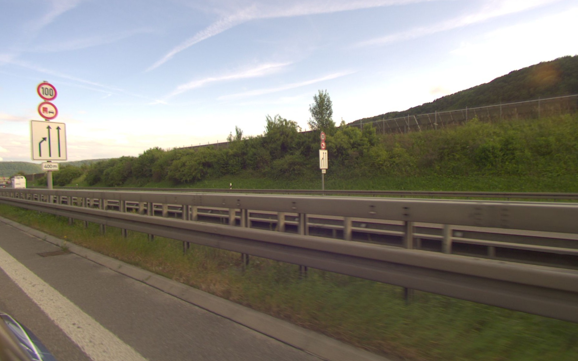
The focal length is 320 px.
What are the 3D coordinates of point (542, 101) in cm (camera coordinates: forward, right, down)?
(2652, 2062, -622)

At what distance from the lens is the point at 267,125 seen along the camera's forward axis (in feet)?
140

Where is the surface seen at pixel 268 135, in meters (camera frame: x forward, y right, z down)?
(39.92, -2.56, -5.47)

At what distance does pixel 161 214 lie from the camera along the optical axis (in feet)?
28.2

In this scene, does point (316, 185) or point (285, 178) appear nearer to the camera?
point (316, 185)

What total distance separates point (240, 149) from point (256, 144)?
2.66m

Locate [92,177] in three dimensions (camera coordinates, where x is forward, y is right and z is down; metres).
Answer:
(71.01, -43.72, -0.75)

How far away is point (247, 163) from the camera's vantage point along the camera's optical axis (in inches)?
1543

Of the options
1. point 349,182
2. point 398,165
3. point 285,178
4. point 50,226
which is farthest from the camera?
point 285,178

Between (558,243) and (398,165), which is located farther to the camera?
(398,165)

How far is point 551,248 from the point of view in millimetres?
3279

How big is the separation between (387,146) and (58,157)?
2567 centimetres

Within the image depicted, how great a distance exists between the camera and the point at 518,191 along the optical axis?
67.0 ft

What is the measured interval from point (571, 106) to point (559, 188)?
1084cm

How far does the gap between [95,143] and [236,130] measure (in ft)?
109

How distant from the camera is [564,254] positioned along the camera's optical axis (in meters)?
3.32

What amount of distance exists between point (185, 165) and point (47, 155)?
29.7 meters

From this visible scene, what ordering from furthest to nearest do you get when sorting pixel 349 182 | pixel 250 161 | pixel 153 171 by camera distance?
1. pixel 153 171
2. pixel 250 161
3. pixel 349 182

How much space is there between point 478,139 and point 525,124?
4.42 metres

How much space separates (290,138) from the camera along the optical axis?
39556 mm

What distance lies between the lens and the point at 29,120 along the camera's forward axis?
12.7 meters

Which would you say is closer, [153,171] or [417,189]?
[417,189]

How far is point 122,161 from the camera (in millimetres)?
63749
